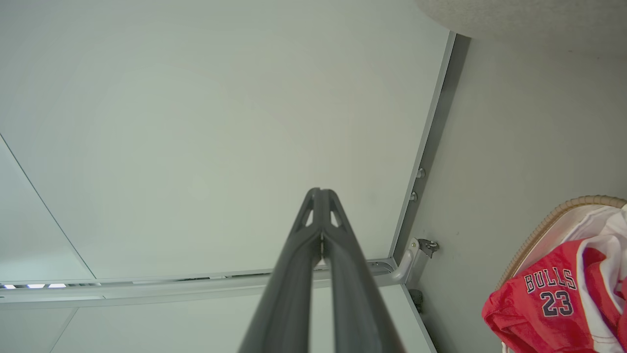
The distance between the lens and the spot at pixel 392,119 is 681 mm.
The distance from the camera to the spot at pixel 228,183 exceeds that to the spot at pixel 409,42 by 146 mm.
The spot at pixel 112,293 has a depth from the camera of 833 mm.
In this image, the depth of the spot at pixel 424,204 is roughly 857 mm.
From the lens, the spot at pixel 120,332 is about 741 mm away.
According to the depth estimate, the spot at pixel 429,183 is 823 mm from the camera.
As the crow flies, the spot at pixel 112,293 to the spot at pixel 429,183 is 1191 mm.
